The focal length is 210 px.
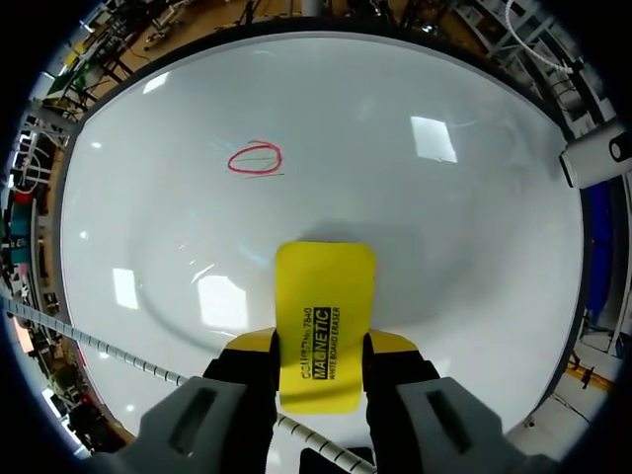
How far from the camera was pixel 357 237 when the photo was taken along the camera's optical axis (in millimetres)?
125

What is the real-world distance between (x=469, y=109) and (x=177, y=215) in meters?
0.26

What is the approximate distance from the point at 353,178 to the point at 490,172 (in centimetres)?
12.4

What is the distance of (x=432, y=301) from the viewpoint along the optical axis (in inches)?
4.94

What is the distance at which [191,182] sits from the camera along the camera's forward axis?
12.4 centimetres

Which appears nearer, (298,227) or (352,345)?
(352,345)

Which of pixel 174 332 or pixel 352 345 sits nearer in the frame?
pixel 352 345

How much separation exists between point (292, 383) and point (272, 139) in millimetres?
147

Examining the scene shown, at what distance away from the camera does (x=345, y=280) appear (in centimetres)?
9.3

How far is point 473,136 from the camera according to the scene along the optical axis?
125 millimetres

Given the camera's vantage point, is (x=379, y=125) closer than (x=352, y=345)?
No

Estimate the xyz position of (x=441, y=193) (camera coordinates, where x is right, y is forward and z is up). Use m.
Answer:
(0.084, 0.125, 0.034)

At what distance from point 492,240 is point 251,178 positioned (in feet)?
0.61

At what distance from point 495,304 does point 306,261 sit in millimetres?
166

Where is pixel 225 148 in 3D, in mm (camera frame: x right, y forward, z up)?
(-67, 124, 65)

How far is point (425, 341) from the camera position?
0.13m

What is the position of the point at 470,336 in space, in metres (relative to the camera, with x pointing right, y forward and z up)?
(0.123, 0.126, -0.078)

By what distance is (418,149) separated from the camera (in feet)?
0.41

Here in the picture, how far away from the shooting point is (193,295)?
12.5cm

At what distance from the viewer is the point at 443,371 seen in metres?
0.13

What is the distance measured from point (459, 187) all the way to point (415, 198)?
0.138 ft
